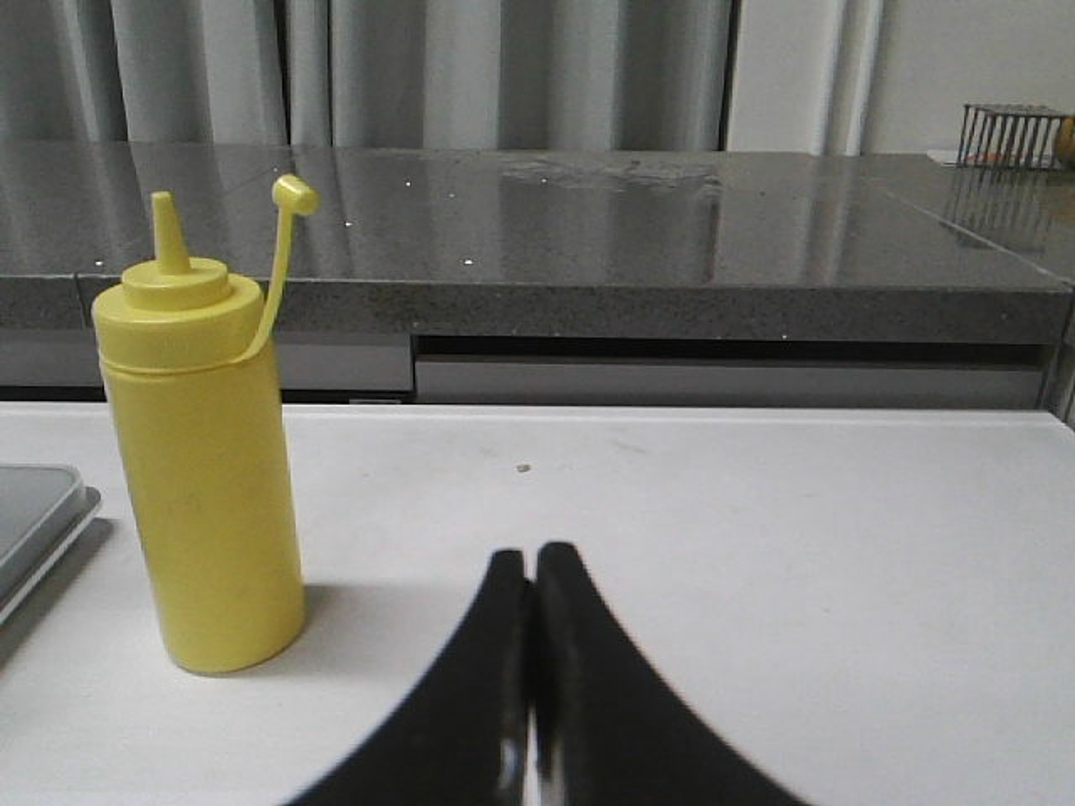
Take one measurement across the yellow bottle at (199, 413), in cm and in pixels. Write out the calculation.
Actual span ≈ 17.5 cm
Edge pixels: (190, 668), (205, 259)
Span in pixels = √((205 − 190)² + (668 − 259)²) = 409 px
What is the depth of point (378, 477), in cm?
51.8
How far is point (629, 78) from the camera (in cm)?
112.9
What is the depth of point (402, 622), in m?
0.39
